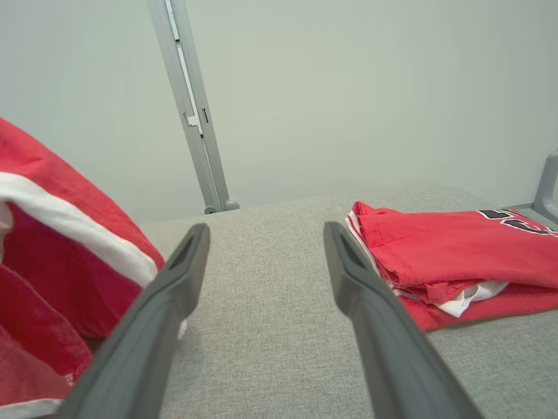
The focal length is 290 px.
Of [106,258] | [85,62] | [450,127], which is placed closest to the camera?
[106,258]

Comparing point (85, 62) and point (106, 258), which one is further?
point (85, 62)

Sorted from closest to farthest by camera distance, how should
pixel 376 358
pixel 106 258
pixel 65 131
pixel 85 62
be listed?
pixel 376 358 < pixel 106 258 < pixel 85 62 < pixel 65 131

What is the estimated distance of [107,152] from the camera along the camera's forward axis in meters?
0.72

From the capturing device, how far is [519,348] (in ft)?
0.72

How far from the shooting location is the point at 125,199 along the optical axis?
780 millimetres

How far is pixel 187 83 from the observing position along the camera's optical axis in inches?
26.71

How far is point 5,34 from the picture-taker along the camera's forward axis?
0.58m

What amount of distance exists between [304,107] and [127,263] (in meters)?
0.64

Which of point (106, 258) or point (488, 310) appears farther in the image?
point (488, 310)

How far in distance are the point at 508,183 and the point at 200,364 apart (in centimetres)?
99.4

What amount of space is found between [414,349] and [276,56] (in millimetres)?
725

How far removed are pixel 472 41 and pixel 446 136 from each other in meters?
0.23

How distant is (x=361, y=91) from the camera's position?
72.5cm

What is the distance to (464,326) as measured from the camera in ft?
0.79

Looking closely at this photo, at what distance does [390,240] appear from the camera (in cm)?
31.3

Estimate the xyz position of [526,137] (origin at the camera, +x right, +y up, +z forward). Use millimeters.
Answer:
(673, 197, 813)

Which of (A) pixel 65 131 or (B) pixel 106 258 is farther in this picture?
(A) pixel 65 131

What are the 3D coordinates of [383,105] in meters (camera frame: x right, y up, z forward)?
(0.263, 0.263, 0.745)

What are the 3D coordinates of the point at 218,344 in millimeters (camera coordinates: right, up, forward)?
(-52, -116, 243)

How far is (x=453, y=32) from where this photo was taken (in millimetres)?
686

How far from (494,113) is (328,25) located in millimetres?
495

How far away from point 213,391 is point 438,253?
8.85 inches
